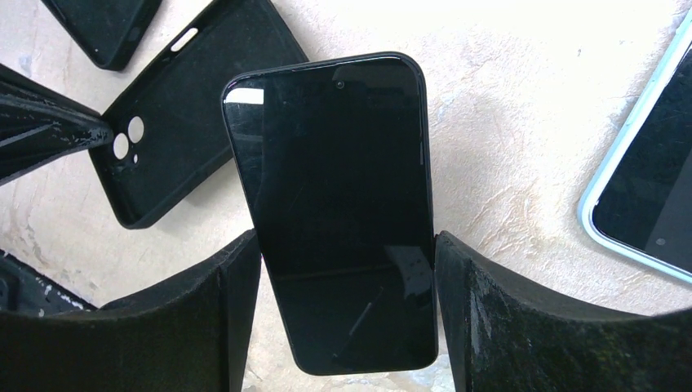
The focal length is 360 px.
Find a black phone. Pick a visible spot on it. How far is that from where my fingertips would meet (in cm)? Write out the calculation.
Where the fingertips would meet: pixel (348, 238), depth ≈ 15.0 cm
Black phone: pixel (334, 204), depth ≈ 13.6 cm
Ahead = object depth − fingertip depth = 13.6 − 15.0 = -1.4 cm
Right of the fingertips ≈ -0.5 cm
Down from the fingertips ≈ -1.4 cm
Straight-line distance = √(ahead² + right² + down²) = √((-1.4)² + (-0.5)² + (-1.4)²) = 2.0 cm
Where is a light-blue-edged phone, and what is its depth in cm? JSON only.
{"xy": [645, 188], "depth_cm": 13.9}
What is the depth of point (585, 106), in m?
0.154
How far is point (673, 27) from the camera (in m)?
0.139
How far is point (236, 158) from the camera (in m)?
0.134
